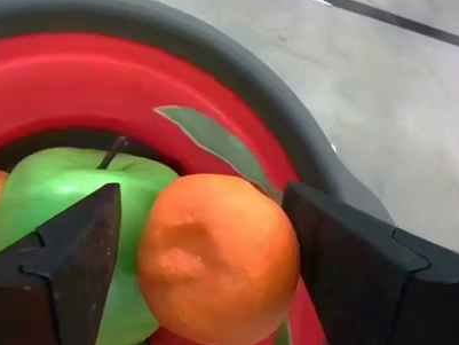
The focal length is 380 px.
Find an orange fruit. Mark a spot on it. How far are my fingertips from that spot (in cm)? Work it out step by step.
Where the fingertips would meet: pixel (212, 202), depth ≈ 10.9 cm
Orange fruit: pixel (219, 248), depth ≈ 9.0 cm
Ahead = object depth − fingertip depth = 9.0 − 10.9 = -1.9 cm
Right of the fingertips ≈ 0.0 cm
Down from the fingertips ≈ 0.8 cm
Distance = √(ahead² + right² + down²) = √((-1.9)² + 0.0² + 0.8²) = 2.1 cm
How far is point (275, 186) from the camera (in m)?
0.163
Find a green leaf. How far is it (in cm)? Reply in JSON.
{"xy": [208, 134], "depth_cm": 16.7}
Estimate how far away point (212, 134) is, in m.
0.167
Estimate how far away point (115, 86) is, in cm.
16.4
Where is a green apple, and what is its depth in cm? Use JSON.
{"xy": [56, 175], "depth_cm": 12.2}
